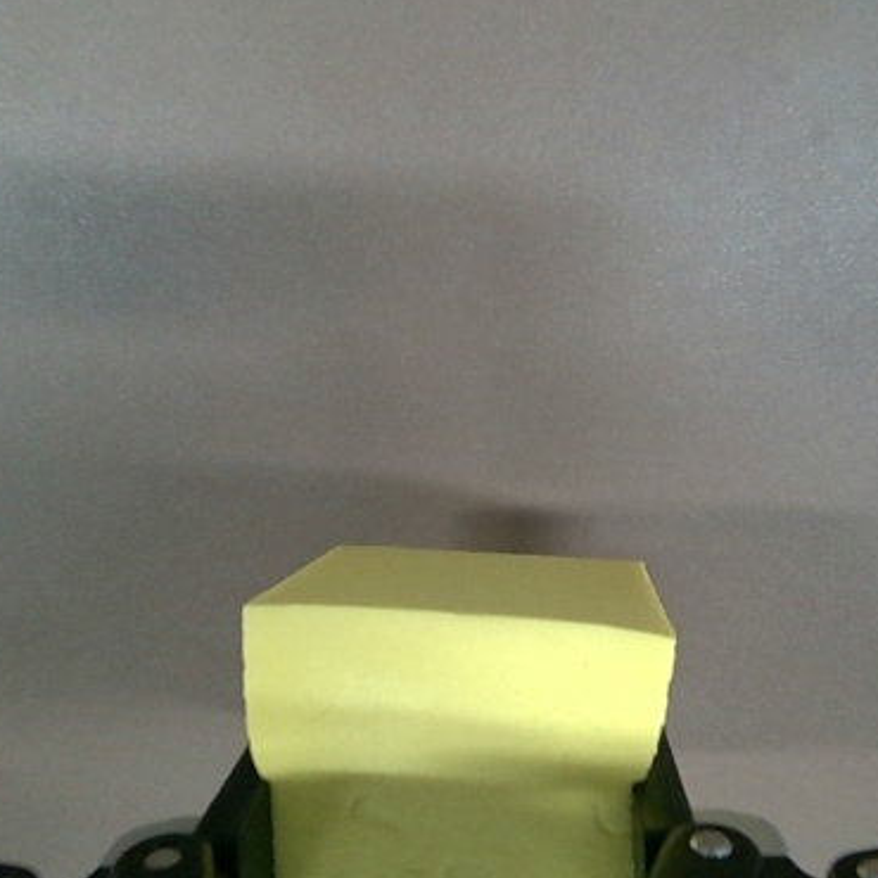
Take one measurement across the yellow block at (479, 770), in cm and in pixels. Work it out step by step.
True size ~ 5.7 cm
Endpoints: (259, 770), (646, 770)
Size in pixels = 646 - 259 = 387 px
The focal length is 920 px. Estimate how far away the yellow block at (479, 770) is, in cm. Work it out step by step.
Depth = focal length * true size / size in pixels = 920 * 5.7 / 387 = 13.6 cm
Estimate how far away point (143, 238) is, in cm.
21.5
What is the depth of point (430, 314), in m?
0.217
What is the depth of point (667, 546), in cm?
22.6
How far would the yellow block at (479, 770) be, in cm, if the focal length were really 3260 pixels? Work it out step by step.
Depth = focal length * true size / size in pixels = 3260 * 5.7 / 387 = 48.0 cm
